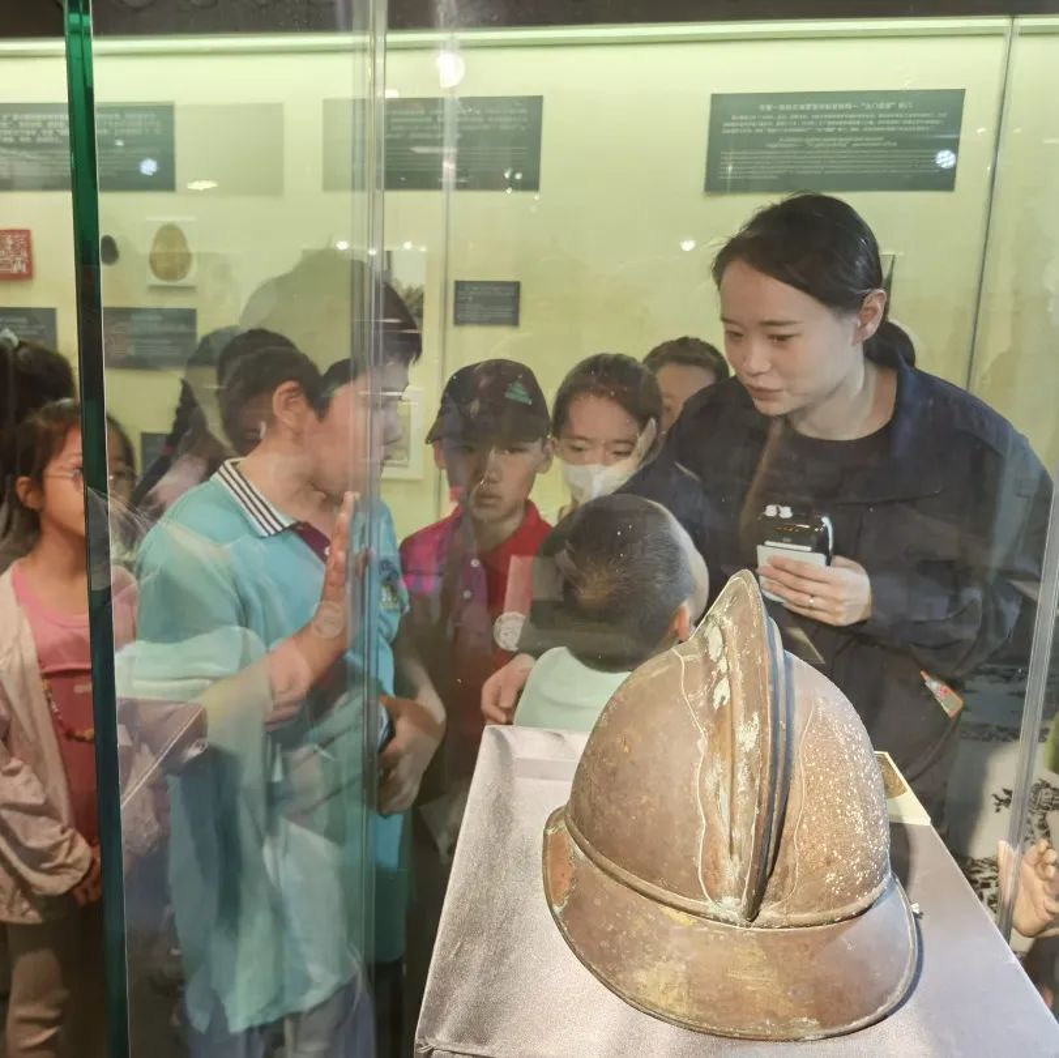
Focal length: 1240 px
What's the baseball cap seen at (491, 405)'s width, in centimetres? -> about 16.9 centimetres
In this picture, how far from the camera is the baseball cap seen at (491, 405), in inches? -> about 76.8 inches
